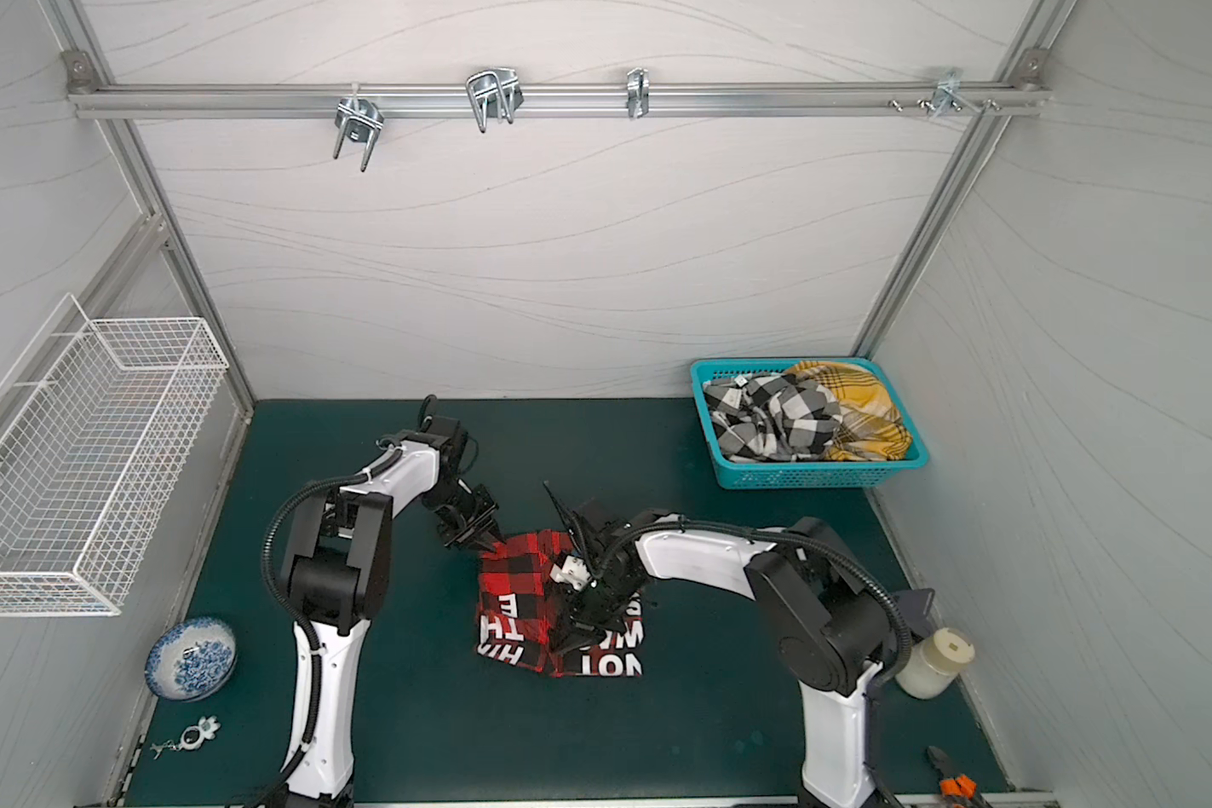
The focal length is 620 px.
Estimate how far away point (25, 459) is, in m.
0.674
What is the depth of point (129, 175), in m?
0.898
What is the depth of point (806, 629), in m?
0.524
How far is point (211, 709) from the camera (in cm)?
84.5
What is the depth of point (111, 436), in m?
0.753
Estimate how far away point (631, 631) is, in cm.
88.1
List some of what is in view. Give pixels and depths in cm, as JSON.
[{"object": "teal plastic basket", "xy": [730, 474], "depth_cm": 106.8}, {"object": "small metal clamp piece", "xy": [192, 737], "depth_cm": 82.1}, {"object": "black white plaid shirt", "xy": [765, 417], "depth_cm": 111.9}, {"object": "aluminium cross rail", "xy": [88, 98], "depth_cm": 79.0}, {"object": "white wire basket", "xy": [55, 494], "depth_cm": 70.0}]
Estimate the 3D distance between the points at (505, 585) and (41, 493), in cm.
58.6
